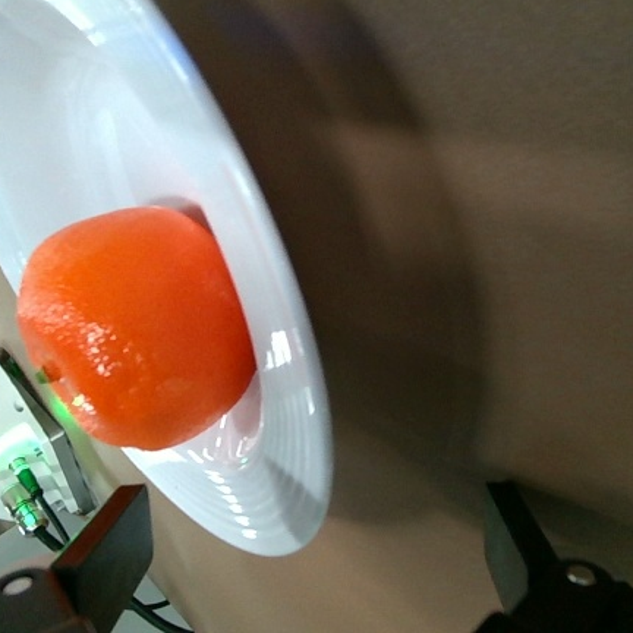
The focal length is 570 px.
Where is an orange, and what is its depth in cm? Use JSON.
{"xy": [129, 311], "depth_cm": 14.6}
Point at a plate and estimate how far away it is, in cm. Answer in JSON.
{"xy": [75, 109], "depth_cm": 19.3}
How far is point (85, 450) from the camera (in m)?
0.56
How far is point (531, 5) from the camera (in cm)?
8.9
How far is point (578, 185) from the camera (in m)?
0.10
